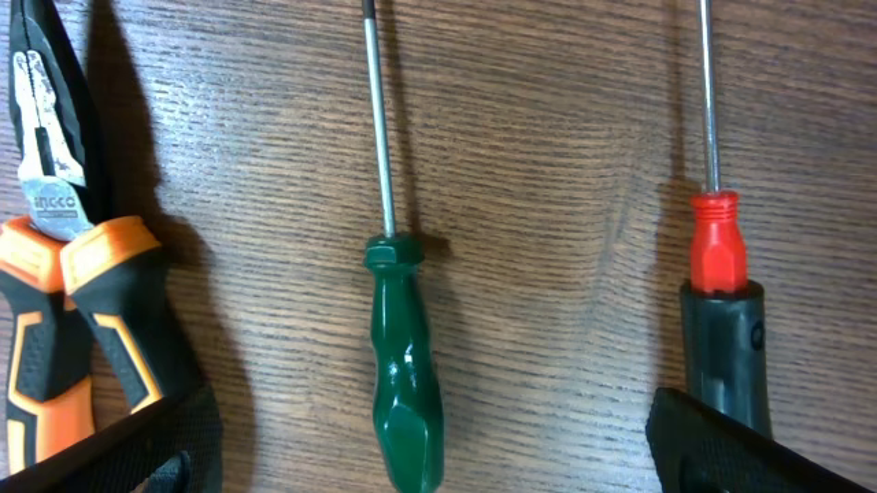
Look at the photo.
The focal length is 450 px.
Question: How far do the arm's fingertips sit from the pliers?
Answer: I estimate 3.6 inches.

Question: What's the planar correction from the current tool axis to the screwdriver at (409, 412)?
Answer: Correction is 0.3 inches to the left and 0.6 inches down.

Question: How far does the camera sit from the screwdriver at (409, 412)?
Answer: The screwdriver at (409, 412) sits about 4.5 inches away.

